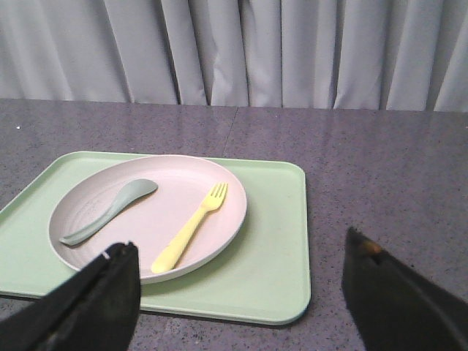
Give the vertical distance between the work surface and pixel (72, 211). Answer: ~1.9 cm
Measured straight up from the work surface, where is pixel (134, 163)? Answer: ~3.0 cm
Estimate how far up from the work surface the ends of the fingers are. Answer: ~20.2 cm
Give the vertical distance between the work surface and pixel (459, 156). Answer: ~0.0 cm
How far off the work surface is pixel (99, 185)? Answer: ~2.2 cm
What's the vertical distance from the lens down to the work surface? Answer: ~29.0 cm
